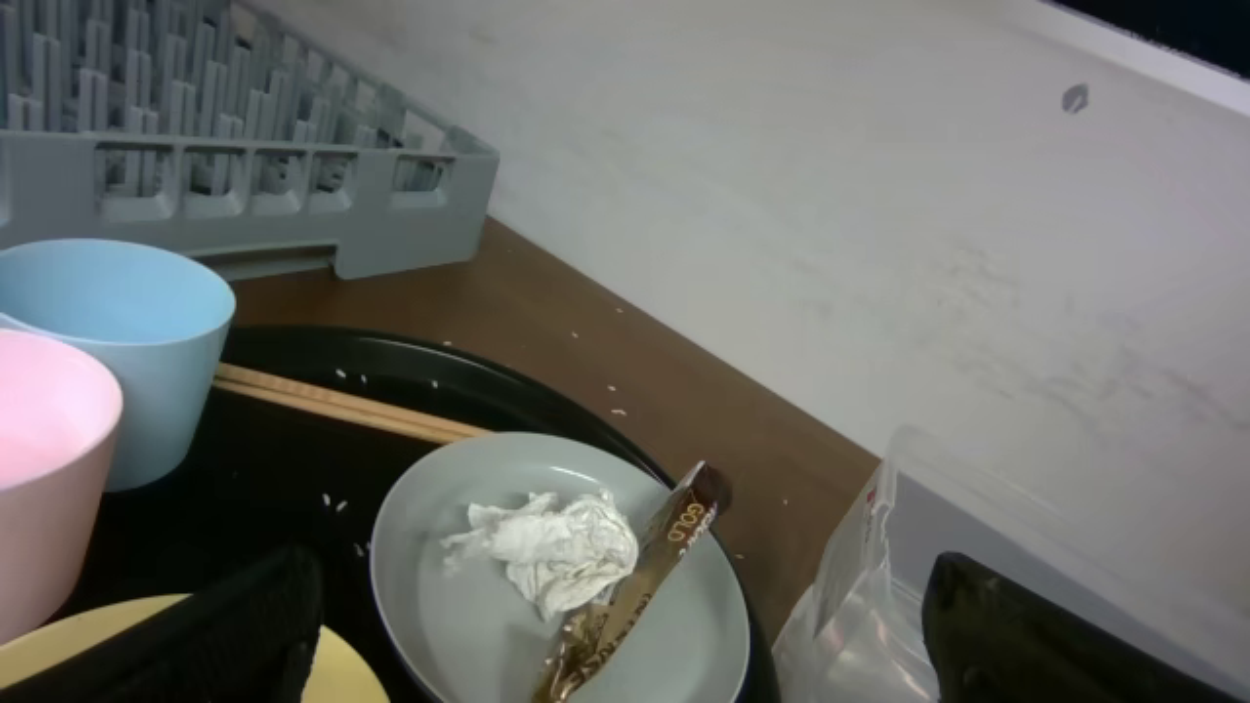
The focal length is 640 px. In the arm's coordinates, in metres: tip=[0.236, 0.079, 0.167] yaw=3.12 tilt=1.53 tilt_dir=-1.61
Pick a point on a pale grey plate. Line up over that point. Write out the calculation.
Pale grey plate: at (471, 635)
Where the gripper would land: below the picture
Error right in the picture ≈ 0.003 m
Error up in the picture ≈ 0.120 m
Picture right, in the arm's axes = (cos(yaw), sin(yaw)) = (cos(3.12), sin(3.12)) = (-1.000, 0.022)
Picture up, in the arm's axes = (-sin(yaw), cos(yaw)) = (-0.022, -1.000)
Move = error right × picture right + error up × picture up = 0.003 × (-1.000, 0.022) + 0.120 × (-0.022, -1.000) = (-0.006, -0.120) m
Target = tip + move = (0.236, 0.079) + (-0.006, -0.120) = (0.230, -0.041) m
Distance to move = √((-0.006)² + (-0.120)²) = 0.120 m
Lined up before moving (within 0.02 m)? 0.120 ≥ 0.02, so no
